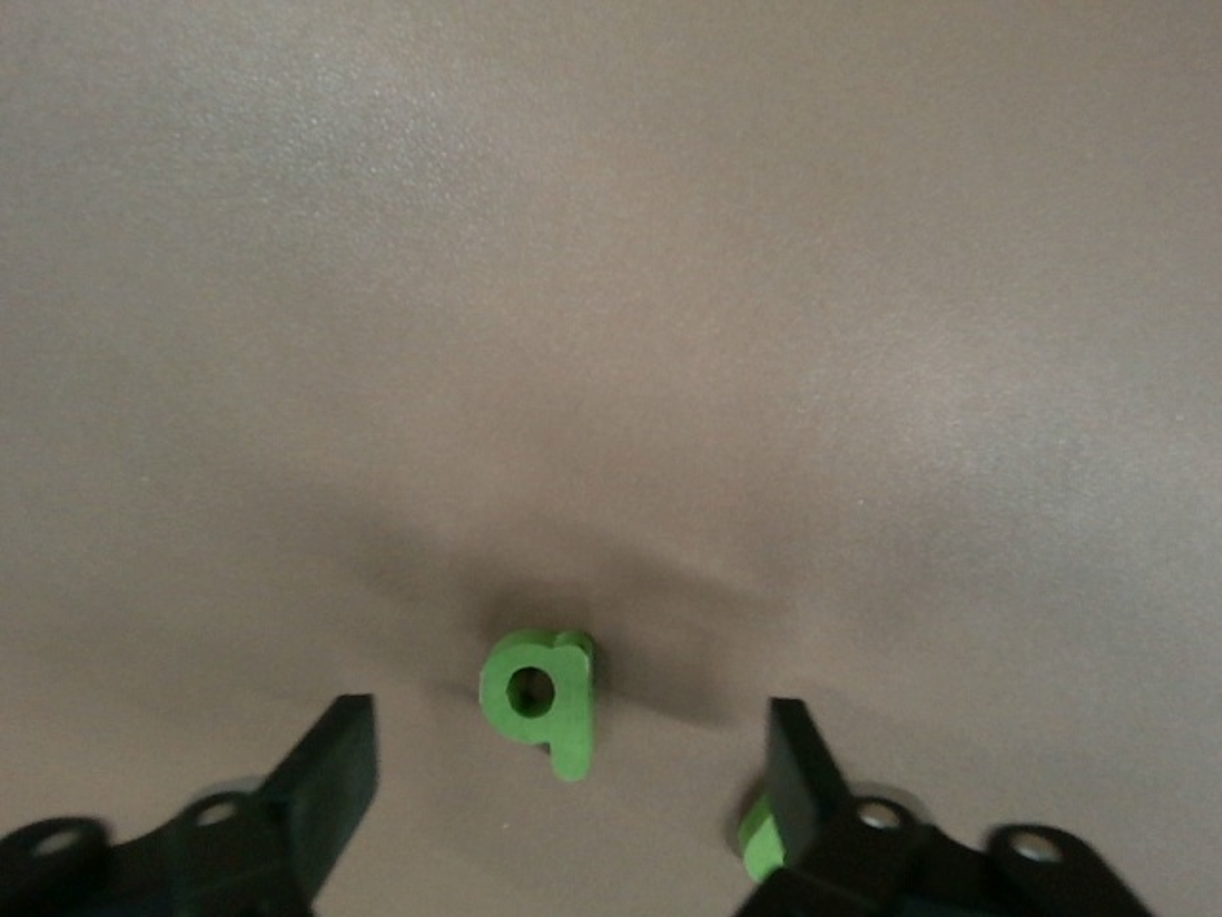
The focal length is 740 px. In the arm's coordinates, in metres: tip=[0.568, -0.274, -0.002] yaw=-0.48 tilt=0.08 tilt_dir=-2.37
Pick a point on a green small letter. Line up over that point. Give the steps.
Green small letter: pixel (537, 694)
Where the gripper would land: (570, 746)
Offset right in the image ≈ -0.008 m
Offset up in the image ≈ 0.011 m
Image right, in the arm's axes = (cos(yaw), sin(yaw)) = (cos(-0.48), sin(-0.48)) = (0.887, -0.462)
Image up, in the arm's axes = (-sin(yaw), cos(yaw)) = (0.462, 0.887)
Move = offset right × image right + offset up × image up = -0.008 × (0.887, -0.462) + 0.011 × (0.462, 0.887) = (-0.002, 0.013) m
Target = tip + move = (0.568, -0.274) + (-0.002, 0.013) = (0.566, -0.261) m
Length of the move = √((-0.002)² + 0.013²) = 0.013 m
Lined up already (within 0.02 m)? 0.013 < 0.02, so yes
